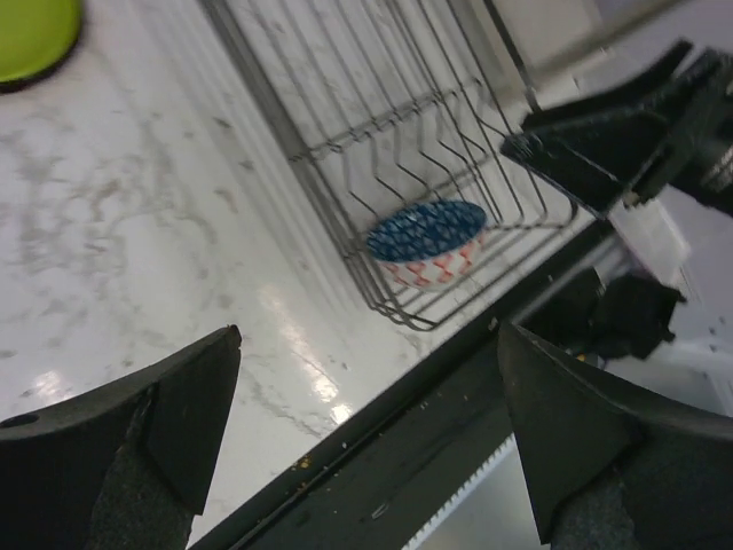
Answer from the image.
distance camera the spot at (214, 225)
~415mm.

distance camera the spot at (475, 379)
~534mm.

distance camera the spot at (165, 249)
~394mm.

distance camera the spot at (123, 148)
~385mm.

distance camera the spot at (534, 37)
~533mm.

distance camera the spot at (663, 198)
~695mm.

